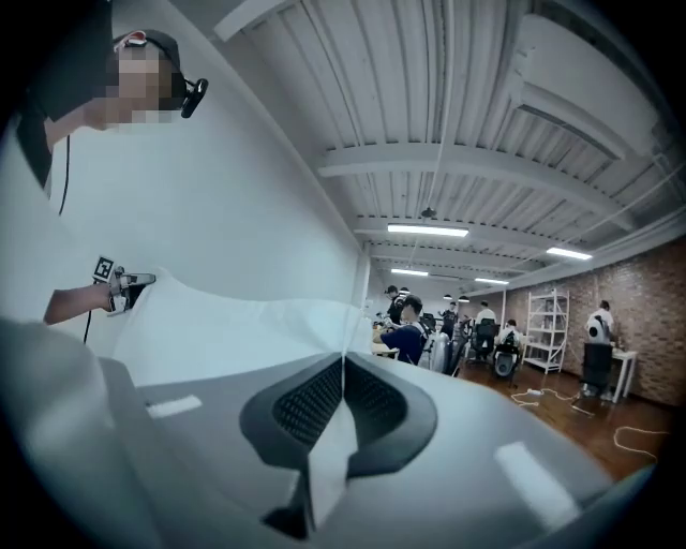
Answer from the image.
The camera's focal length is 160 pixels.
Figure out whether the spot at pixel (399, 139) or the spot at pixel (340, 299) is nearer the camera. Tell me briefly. The spot at pixel (399, 139) is closer.
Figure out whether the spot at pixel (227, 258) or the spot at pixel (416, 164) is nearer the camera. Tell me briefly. The spot at pixel (227, 258) is closer.
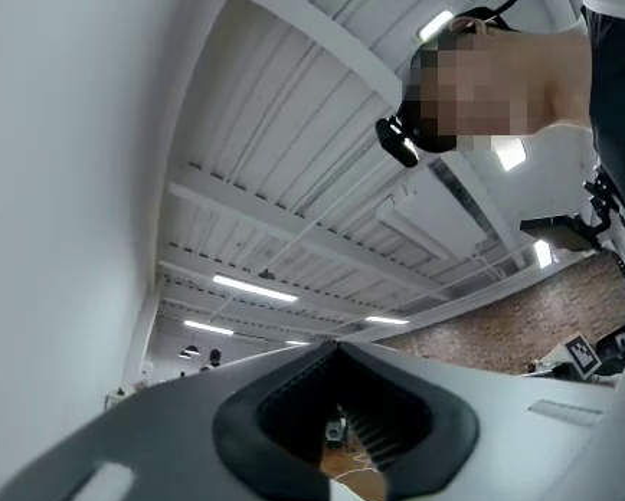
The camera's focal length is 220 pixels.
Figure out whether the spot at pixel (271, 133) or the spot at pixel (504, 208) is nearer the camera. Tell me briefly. The spot at pixel (271, 133) is closer.
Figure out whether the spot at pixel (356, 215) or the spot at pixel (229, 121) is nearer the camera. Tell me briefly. The spot at pixel (229, 121) is closer.
